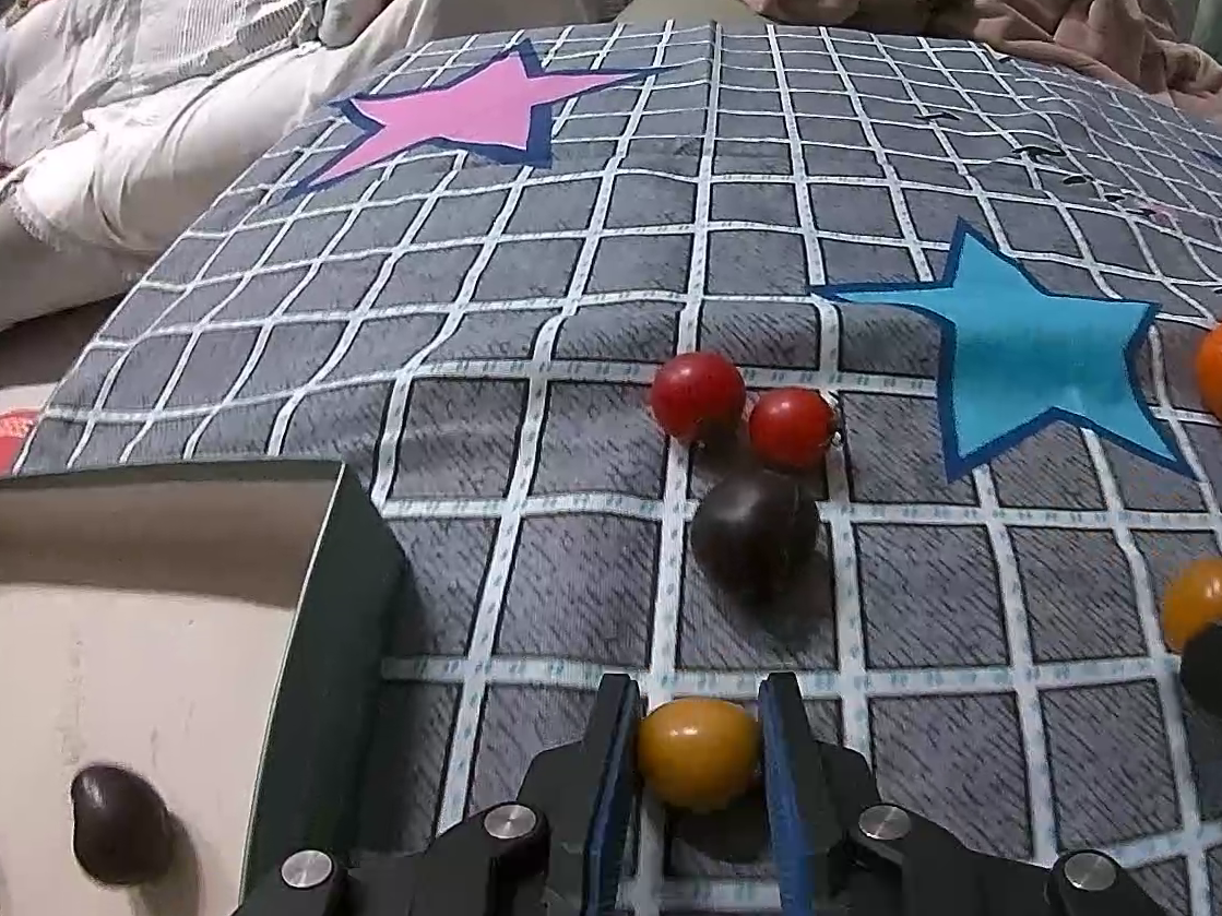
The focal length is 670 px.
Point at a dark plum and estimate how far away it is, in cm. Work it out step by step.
Position in the image: (756, 534)
Opposite edges: (714, 582), (801, 482)
Apparent size = √((801 - 714)² + (582 - 482)²) = 133 px
Actual size ≈ 2.7 cm
Depth = focal length · actual size / apparent size = 670 · 2.7 / 133 = 13.6 cm
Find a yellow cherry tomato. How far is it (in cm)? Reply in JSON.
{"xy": [699, 752], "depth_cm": 10.8}
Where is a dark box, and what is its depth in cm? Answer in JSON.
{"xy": [344, 583], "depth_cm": 12.2}
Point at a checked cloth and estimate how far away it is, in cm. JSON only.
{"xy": [912, 539], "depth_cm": 15.2}
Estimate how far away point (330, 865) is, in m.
0.066
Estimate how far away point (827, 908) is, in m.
0.069
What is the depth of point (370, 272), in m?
0.221
